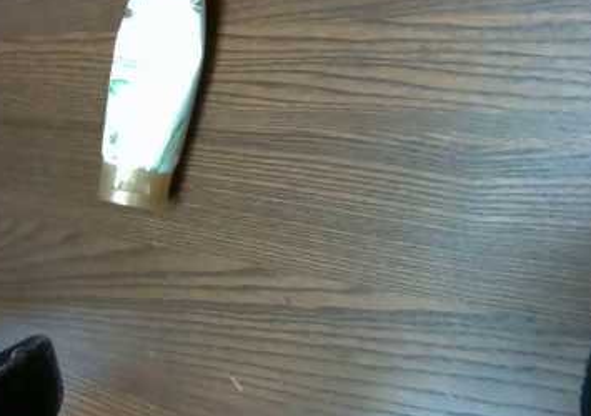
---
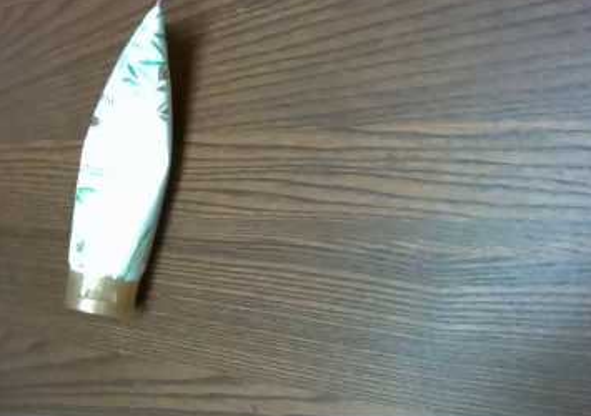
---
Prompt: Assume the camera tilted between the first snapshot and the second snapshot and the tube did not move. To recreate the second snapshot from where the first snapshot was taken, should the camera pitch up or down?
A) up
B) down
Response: A

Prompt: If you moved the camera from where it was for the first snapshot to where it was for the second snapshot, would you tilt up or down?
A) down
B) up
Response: B

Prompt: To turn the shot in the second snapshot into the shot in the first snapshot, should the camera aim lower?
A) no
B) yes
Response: B

